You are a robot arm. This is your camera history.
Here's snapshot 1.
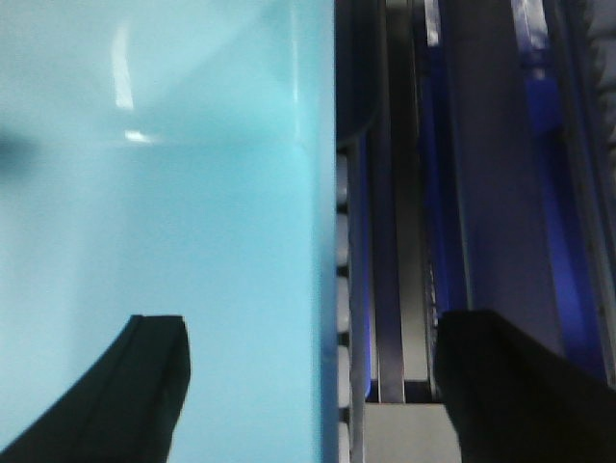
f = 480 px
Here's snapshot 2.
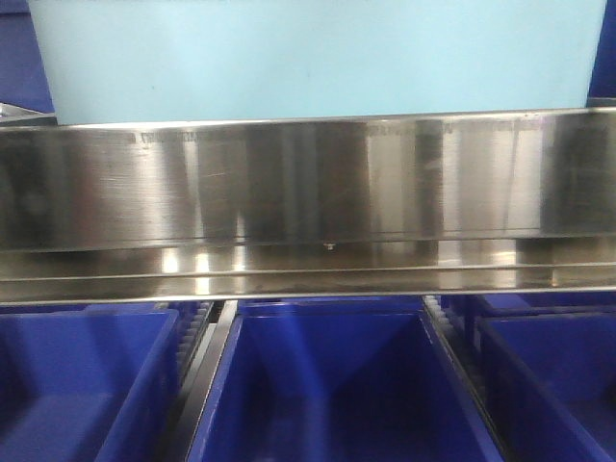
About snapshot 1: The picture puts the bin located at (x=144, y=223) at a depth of 0.22 metres.
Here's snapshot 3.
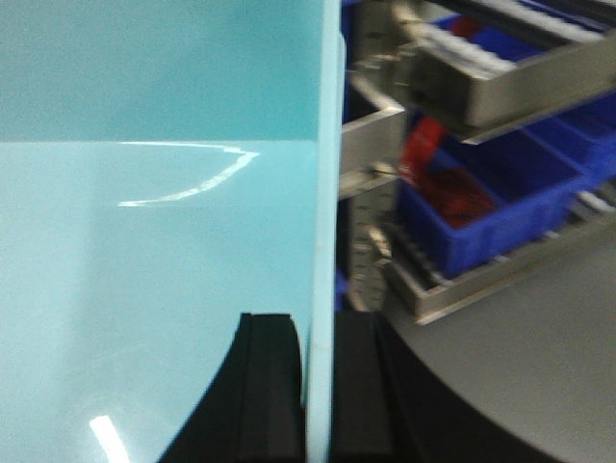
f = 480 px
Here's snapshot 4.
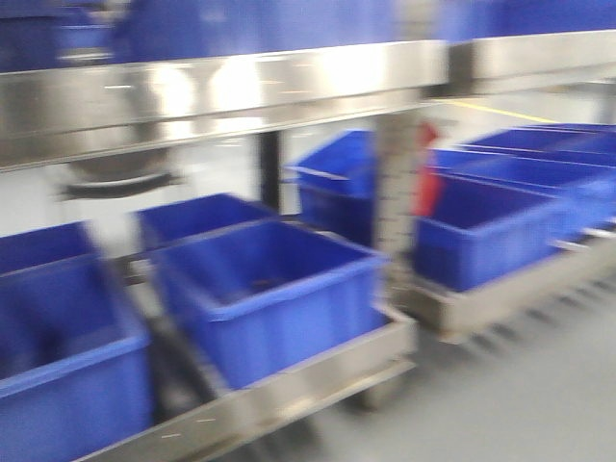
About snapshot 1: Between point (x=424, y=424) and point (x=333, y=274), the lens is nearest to point (x=333, y=274).
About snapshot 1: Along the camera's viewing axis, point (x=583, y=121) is 0.26 metres out.
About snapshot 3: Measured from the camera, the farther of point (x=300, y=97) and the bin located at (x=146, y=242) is point (x=300, y=97).
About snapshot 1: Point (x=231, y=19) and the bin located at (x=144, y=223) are 0.10 metres apart.
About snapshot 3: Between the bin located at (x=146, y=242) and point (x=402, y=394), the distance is 0.15 metres.
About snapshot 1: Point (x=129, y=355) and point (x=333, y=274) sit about 0.05 metres from each other.
